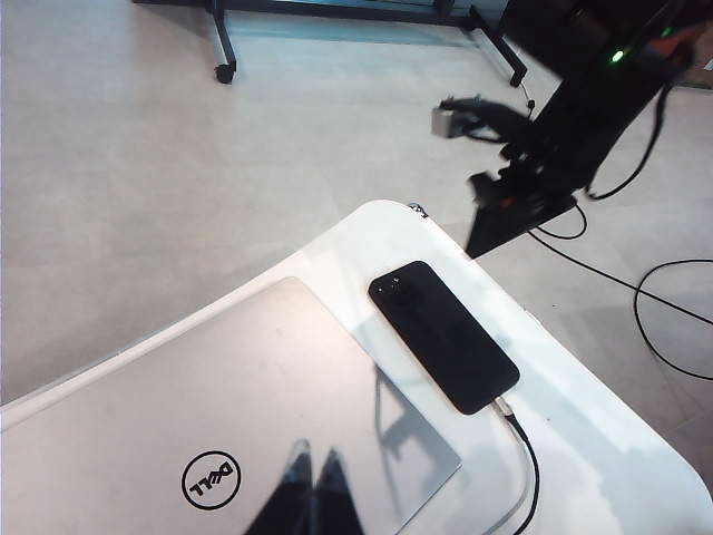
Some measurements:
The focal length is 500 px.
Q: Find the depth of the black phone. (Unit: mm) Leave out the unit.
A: 496
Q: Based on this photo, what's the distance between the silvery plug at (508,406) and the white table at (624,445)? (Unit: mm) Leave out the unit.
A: 119
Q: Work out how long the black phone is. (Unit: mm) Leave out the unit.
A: 161
